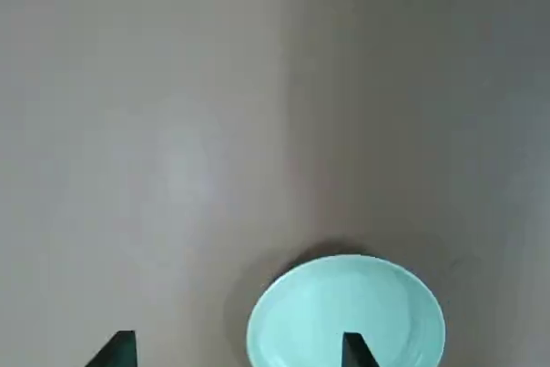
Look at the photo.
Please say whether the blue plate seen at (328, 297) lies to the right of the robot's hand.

yes

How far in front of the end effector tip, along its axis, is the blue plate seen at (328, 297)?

195 mm

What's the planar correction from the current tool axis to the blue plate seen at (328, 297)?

right: 73 mm / down: 49 mm

